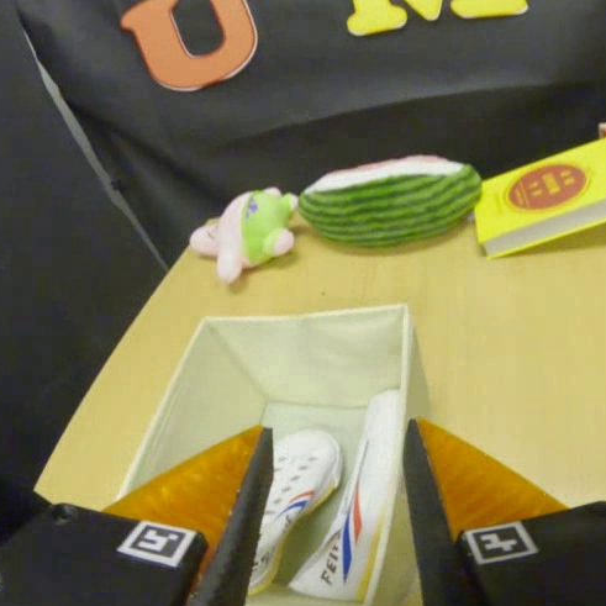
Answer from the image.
**Left or right: which way does the yellow book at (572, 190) travel to reach the green striped plush toy at (385, 203) in this shot?
A) left
B) right**
A

**Which way must the small plush toy at (248, 237) move to reach the green striped plush toy at (385, 203), left or right?
A) left
B) right**
B

